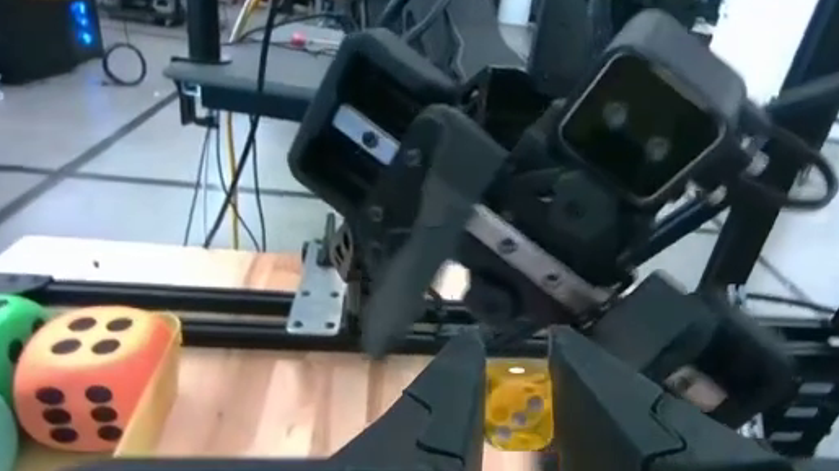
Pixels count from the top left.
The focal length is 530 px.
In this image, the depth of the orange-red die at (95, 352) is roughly 0.36 m.
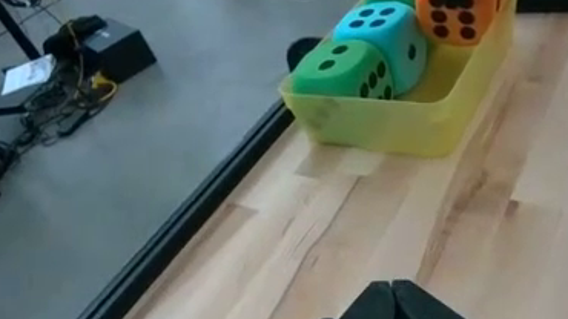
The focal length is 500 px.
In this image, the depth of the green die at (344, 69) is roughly 0.47 m.
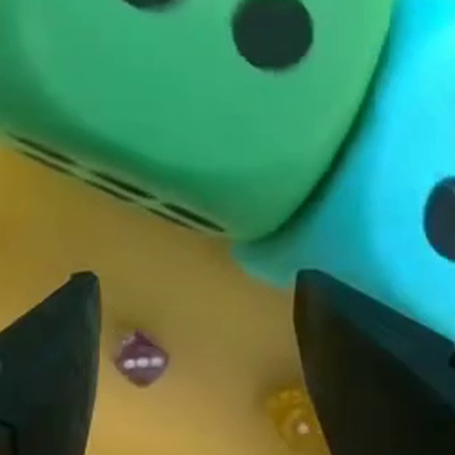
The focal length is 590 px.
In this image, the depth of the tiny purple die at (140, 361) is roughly 0.19 m.
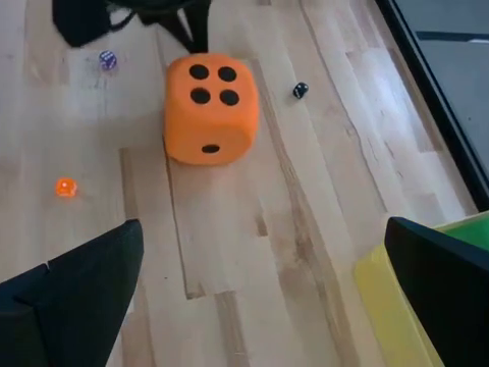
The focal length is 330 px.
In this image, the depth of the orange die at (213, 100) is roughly 0.26 m.
